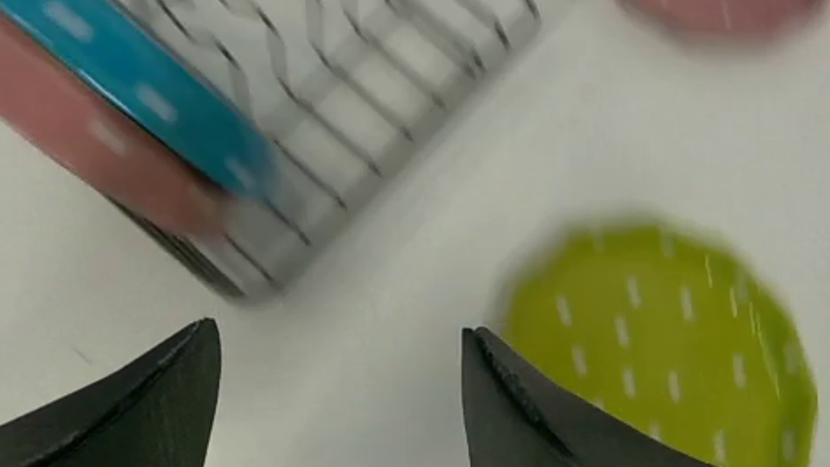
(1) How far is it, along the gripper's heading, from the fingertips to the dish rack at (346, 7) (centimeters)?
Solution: 34.4
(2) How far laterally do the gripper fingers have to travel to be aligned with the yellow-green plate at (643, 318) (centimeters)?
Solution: right by 17.4
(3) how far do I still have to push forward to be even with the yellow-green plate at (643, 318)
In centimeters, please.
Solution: 16.0
